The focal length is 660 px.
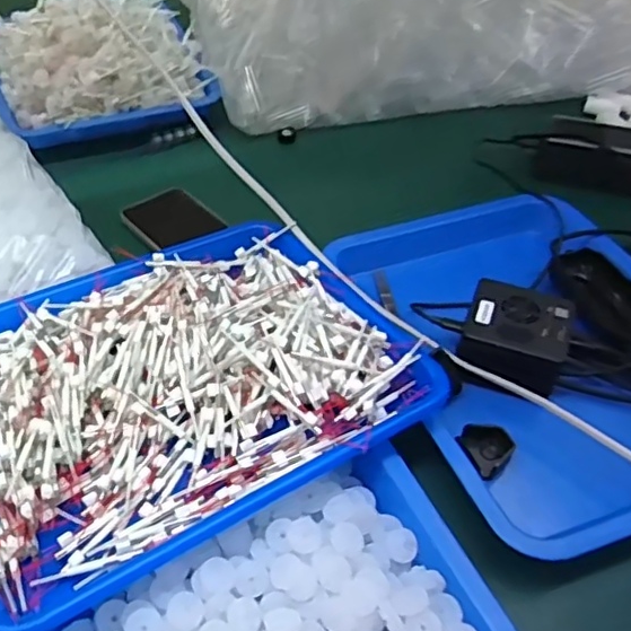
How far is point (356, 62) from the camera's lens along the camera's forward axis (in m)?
0.79

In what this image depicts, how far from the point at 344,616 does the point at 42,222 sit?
0.38 m

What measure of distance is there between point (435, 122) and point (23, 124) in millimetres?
492

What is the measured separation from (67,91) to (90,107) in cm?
3.2

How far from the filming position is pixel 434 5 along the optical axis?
2.671 feet

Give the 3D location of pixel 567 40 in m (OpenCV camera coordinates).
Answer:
(0.295, -0.324, 0.836)

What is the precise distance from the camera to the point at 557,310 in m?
0.54

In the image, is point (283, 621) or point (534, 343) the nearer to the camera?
point (283, 621)

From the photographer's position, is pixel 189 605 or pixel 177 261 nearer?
pixel 189 605

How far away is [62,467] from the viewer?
1.307 ft

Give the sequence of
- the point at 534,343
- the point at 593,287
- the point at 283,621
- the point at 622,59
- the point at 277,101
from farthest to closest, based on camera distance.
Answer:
the point at 622,59 → the point at 277,101 → the point at 593,287 → the point at 534,343 → the point at 283,621

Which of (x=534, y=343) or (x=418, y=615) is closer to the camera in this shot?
(x=418, y=615)

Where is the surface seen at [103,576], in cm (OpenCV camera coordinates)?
(-12.4, 15.2, 36.3)

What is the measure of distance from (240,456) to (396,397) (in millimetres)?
121

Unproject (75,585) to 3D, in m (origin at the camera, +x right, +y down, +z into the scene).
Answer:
(-0.138, 0.155, 0.356)

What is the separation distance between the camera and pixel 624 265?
0.62 m

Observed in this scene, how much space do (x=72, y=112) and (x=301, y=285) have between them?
409mm

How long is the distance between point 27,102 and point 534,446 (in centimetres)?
66.0

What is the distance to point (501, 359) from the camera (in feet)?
1.69

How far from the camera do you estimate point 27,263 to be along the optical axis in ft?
1.63

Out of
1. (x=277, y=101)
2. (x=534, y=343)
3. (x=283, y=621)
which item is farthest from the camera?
(x=277, y=101)

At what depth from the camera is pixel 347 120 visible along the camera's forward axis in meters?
0.82

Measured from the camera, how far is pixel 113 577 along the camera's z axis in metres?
0.36
